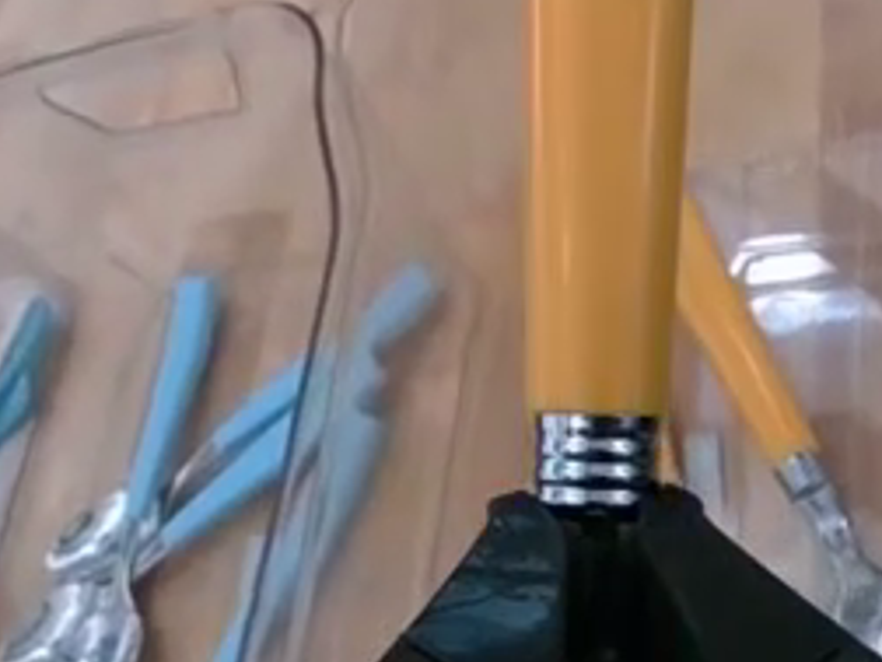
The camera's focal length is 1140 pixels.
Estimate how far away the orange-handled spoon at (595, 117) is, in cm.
10.9
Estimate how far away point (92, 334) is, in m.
0.44
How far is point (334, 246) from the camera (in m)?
0.40
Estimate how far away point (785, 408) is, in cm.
28.8
